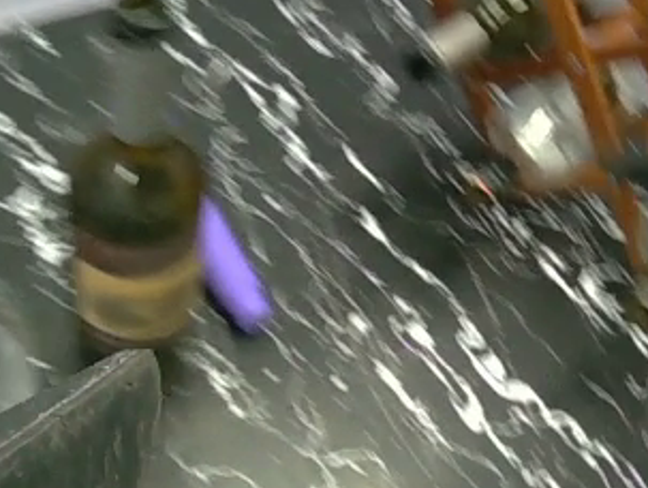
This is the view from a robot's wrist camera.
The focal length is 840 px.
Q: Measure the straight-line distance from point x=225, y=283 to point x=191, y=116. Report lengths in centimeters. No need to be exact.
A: 20 cm
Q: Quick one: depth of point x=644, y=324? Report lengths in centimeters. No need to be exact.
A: 69 cm
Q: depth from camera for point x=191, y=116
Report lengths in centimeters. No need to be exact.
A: 75 cm
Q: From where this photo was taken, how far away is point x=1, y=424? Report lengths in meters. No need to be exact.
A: 0.11 m
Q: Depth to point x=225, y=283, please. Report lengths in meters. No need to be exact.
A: 0.61 m
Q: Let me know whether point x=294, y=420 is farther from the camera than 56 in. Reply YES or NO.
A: NO
